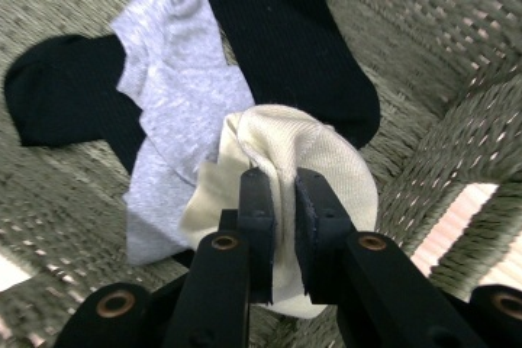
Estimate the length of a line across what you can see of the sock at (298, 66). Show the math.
Physical size: about 7.2 cm
Opposite edges: (252, 93), (342, 41)
Apparent size = sqrt((342 - 252)^2 + (93 - 41)^2) = 104 px
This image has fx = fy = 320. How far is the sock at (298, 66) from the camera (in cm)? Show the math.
Depth = focal length * physical size / apparent size = 320 * 7.2 / 104 = 22.2 cm
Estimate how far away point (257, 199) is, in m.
0.089
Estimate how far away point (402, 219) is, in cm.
18.1
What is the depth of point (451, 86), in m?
0.220
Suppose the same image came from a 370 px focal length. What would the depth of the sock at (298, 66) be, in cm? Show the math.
Depth = focal length * physical size / apparent size = 370 * 7.2 / 104 = 25.6 cm
